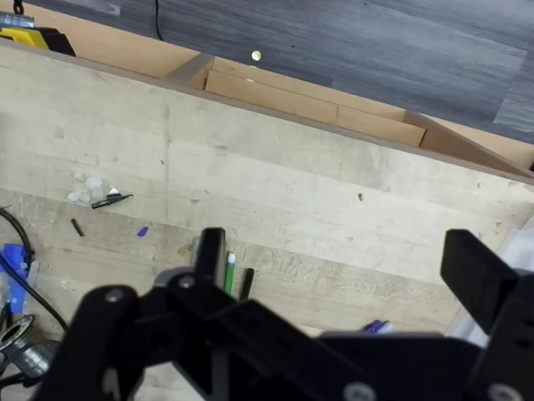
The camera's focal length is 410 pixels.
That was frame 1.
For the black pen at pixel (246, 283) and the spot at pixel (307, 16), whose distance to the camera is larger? The spot at pixel (307, 16)
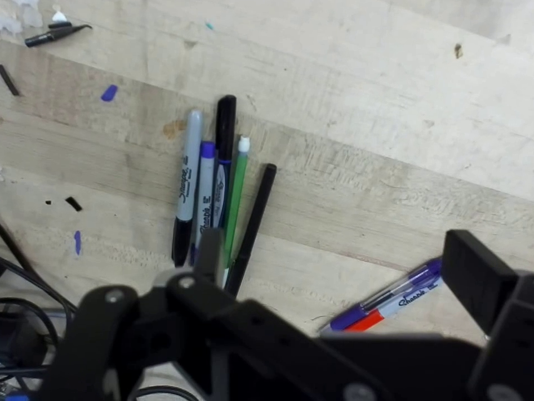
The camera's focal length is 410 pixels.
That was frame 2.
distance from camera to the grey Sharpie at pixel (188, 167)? 28.9 centimeters
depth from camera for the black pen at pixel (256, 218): 31.6 centimeters
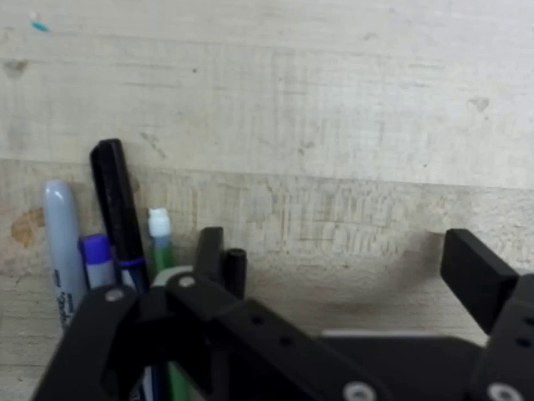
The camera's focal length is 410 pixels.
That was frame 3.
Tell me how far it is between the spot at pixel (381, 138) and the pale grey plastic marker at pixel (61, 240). 12.4 centimeters
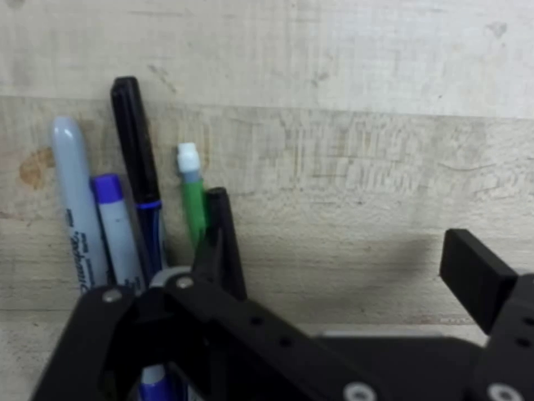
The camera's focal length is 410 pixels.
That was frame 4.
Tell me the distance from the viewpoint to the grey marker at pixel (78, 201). 14.7 centimeters
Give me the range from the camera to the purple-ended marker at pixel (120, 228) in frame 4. 15.2 centimeters
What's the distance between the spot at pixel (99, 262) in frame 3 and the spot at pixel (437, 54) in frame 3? 14.6 centimeters
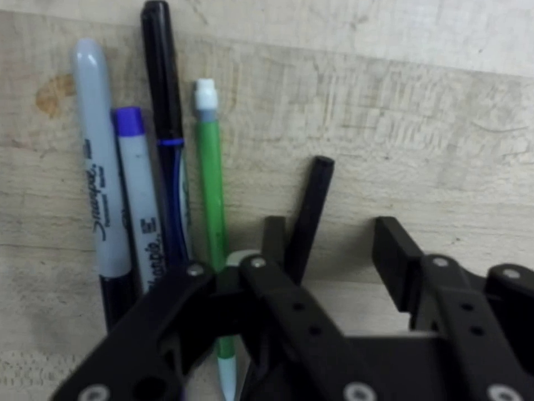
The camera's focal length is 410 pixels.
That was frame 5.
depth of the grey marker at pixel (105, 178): 14.5 centimeters
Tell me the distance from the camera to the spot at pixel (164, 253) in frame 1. 43.7 centimeters
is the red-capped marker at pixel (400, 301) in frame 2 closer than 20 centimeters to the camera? Nope
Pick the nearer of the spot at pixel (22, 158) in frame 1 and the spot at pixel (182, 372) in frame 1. The spot at pixel (182, 372) in frame 1
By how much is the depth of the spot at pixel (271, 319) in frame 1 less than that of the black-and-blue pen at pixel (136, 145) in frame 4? 5.1 centimeters
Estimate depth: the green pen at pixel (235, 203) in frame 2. 30.9 centimeters
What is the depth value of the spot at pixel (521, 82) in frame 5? 15.7 centimeters
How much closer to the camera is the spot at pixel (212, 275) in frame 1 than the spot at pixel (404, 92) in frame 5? 2.9 centimeters
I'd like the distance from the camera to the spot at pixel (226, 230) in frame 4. 15.9 centimeters
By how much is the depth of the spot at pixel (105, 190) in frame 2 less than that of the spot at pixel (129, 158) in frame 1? 8.2 centimeters
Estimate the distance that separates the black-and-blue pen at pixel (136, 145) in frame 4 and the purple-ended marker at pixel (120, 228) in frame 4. 3.3 centimeters
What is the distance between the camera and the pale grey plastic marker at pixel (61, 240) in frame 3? 14.8 centimeters
